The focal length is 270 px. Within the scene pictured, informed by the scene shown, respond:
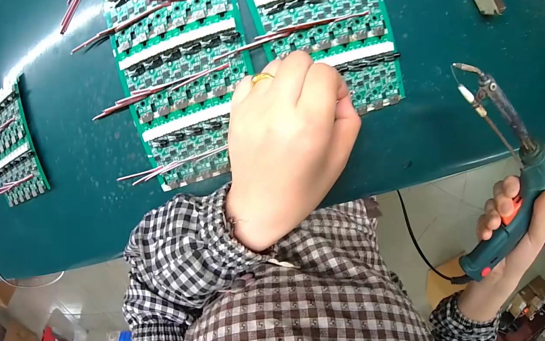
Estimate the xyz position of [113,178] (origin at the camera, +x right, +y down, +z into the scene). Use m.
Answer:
(-0.153, 0.005, 0.219)

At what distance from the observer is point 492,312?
21.8cm

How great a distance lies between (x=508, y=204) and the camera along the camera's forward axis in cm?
16.7

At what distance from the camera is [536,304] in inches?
71.06

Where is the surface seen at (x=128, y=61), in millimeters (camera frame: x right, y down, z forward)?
(-114, -85, 171)

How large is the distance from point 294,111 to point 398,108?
4.92 inches

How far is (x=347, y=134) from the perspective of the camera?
18.4 centimetres

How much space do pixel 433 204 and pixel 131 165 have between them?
4.524ft

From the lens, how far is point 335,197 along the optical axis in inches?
10.07

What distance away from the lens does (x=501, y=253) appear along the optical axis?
0.176 meters

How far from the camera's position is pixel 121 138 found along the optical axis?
0.206 m

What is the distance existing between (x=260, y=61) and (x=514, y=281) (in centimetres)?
34.5

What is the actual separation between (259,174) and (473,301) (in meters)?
0.311

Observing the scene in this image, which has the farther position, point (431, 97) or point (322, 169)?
point (431, 97)

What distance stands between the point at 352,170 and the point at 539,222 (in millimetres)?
197

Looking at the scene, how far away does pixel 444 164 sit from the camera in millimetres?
250

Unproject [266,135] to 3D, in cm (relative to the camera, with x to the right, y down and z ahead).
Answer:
(-0.4, -2.1, 15.8)

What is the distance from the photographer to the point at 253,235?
0.186 m

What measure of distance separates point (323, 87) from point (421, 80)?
0.123 m
